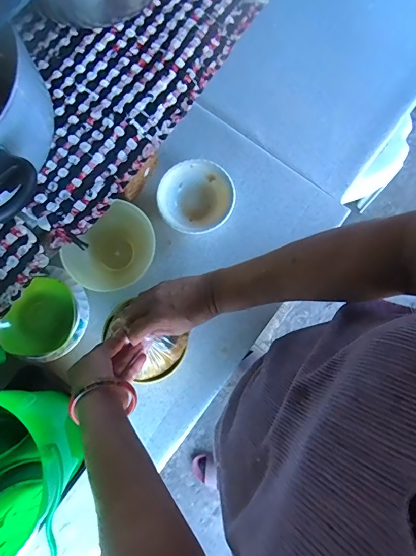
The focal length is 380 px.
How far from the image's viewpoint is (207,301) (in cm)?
45.0

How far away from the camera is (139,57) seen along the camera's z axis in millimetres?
481

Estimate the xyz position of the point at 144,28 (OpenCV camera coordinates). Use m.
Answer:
(-0.082, -0.322, 0.491)

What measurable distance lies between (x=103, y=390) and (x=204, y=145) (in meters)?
0.418

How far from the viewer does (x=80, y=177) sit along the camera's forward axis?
1.474ft

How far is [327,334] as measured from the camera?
0.317 metres

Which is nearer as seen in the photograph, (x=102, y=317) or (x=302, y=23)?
(x=102, y=317)

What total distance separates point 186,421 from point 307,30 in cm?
68.6

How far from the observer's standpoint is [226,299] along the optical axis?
445mm

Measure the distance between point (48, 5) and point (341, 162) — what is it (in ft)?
1.511

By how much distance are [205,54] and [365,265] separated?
1.145 ft

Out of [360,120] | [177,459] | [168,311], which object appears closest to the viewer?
[168,311]

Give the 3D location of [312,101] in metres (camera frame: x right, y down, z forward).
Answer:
(0.177, -0.298, 0.644)

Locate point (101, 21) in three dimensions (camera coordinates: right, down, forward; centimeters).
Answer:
(-13.0, -31.4, 46.5)

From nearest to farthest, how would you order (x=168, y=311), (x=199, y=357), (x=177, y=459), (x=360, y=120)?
(x=168, y=311) → (x=199, y=357) → (x=360, y=120) → (x=177, y=459)

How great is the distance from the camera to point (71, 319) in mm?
556

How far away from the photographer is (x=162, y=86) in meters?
0.475

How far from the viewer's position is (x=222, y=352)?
0.572 meters

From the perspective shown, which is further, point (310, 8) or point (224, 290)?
point (310, 8)

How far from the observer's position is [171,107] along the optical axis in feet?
1.597

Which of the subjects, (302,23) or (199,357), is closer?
(199,357)

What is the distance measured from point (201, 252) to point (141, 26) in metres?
0.313

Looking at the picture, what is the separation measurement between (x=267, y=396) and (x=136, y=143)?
339mm
